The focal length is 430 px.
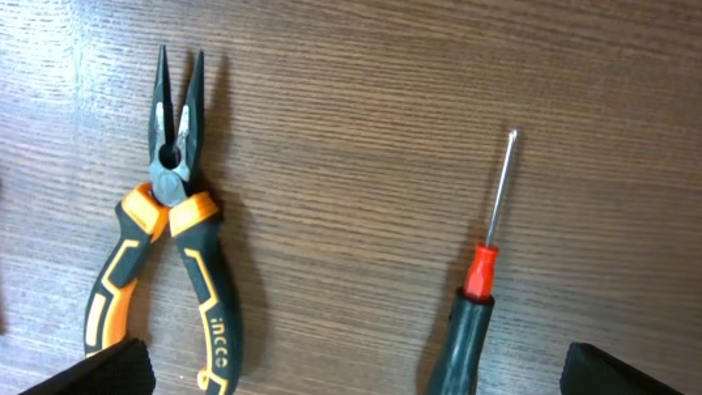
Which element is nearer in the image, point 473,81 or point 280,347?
point 473,81

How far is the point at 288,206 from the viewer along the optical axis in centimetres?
19.7

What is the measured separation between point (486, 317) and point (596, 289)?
56mm

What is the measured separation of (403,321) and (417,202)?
0.196 feet

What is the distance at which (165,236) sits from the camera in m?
0.206

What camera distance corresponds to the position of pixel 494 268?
0.195 metres

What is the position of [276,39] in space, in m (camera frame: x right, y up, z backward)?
(-0.032, 0.067, -0.181)

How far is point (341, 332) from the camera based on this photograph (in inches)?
8.24

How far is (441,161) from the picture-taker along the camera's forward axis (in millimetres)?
186

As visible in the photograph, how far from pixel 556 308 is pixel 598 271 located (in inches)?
0.99

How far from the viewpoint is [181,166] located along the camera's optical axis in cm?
18.2

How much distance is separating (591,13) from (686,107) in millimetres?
57

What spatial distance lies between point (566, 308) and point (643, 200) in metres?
0.059

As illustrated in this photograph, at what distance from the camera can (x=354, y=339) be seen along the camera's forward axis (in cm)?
21.0

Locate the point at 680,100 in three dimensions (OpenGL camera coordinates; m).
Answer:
(0.136, 0.040, -0.172)

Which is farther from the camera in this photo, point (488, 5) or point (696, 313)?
point (696, 313)

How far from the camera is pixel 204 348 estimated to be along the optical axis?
0.219m

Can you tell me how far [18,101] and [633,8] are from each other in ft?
0.884

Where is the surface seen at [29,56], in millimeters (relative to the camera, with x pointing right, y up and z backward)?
(-145, 63, -193)

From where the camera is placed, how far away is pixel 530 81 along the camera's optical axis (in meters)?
0.176

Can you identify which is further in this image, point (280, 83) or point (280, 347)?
point (280, 347)
